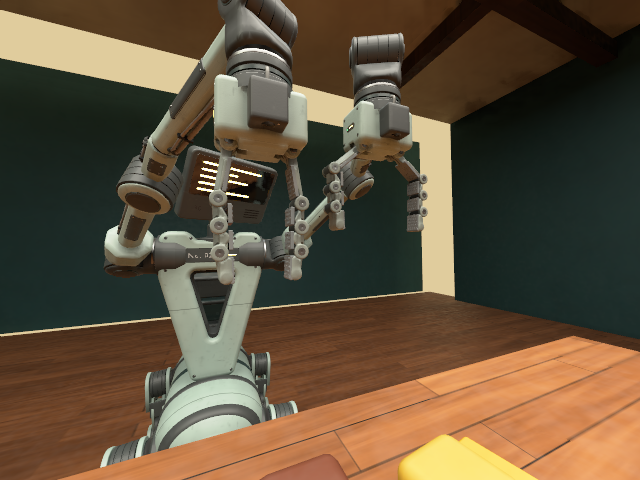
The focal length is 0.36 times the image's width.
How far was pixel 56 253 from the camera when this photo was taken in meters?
3.439

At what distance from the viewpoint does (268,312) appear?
4148 mm

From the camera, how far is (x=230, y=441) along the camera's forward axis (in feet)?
1.394

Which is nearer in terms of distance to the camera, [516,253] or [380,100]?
[380,100]

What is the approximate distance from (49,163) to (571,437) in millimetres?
5315

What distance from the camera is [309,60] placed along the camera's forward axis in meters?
3.304

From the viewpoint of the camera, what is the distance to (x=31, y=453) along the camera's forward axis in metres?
1.316

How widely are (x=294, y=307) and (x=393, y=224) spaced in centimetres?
291.2

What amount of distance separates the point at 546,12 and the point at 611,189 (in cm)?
215.4

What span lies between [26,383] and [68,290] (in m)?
1.909

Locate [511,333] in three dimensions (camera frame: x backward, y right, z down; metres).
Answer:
(-3.038, 2.327, 1.136)

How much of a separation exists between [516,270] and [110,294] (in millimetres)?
6182

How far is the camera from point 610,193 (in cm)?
301.4

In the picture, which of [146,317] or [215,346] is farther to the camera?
[146,317]

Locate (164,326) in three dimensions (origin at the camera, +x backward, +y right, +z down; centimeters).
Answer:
(-345.5, -214.9, 119.5)

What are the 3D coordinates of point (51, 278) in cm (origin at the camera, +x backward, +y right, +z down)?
(-341.1, -366.3, 52.5)

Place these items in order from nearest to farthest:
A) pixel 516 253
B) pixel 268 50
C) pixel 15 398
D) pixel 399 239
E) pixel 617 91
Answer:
1. pixel 268 50
2. pixel 15 398
3. pixel 617 91
4. pixel 516 253
5. pixel 399 239

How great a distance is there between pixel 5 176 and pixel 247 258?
185.75 inches

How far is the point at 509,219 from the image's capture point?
159.23 inches

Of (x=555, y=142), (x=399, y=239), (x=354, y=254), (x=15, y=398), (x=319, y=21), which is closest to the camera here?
(x=15, y=398)

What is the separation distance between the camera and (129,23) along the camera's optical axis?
2736mm

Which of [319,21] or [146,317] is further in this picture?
[146,317]

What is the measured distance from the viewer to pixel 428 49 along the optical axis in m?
2.854
